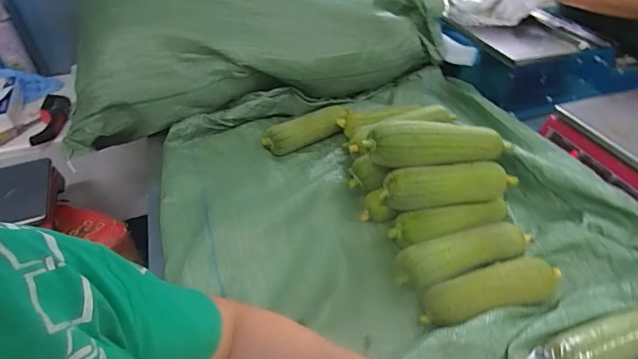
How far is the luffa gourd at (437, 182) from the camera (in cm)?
67.2
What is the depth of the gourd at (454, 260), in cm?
63.3
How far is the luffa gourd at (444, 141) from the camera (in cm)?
66.9
